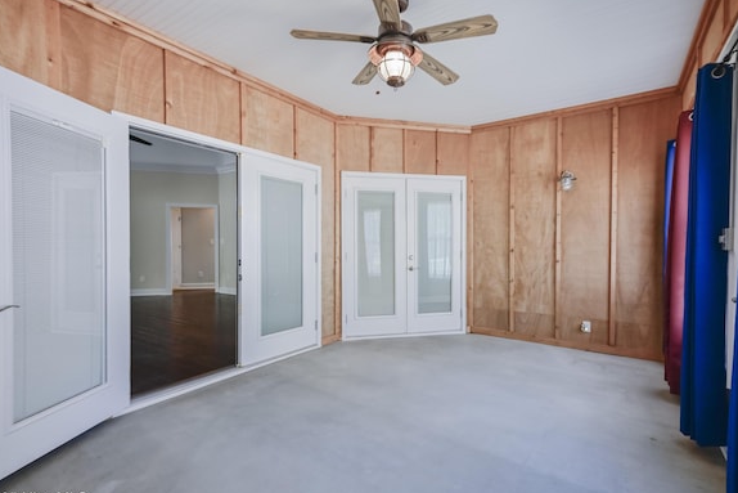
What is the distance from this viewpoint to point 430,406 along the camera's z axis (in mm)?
2972

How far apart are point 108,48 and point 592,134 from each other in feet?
15.9

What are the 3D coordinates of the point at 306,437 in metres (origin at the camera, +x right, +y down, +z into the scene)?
(-0.41, 1.27, 2.54)

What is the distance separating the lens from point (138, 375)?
11.9ft

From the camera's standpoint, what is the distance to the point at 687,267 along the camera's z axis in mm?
2303

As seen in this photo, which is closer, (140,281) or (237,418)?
(237,418)

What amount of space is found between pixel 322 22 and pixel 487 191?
3238 millimetres

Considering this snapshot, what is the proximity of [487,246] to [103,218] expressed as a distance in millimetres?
4335

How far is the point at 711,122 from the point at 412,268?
138 inches

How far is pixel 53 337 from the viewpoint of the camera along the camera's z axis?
2.39 meters

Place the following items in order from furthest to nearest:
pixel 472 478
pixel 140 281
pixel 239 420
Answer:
1. pixel 140 281
2. pixel 239 420
3. pixel 472 478

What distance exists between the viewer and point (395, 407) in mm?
2960

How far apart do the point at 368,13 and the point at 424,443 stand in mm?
2951

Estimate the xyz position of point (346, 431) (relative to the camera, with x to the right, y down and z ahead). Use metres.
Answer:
(-0.15, 1.27, 2.60)

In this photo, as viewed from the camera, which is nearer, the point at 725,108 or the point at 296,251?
the point at 725,108

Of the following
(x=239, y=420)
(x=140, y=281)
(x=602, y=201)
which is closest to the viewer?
(x=239, y=420)

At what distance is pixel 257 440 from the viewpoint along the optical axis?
251 cm

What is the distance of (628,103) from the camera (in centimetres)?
420

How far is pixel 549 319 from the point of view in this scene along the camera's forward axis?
4.77m

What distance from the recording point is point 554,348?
4585mm

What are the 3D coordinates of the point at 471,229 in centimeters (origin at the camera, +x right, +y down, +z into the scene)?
(146, -23, 536)

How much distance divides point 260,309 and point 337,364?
1.00 metres
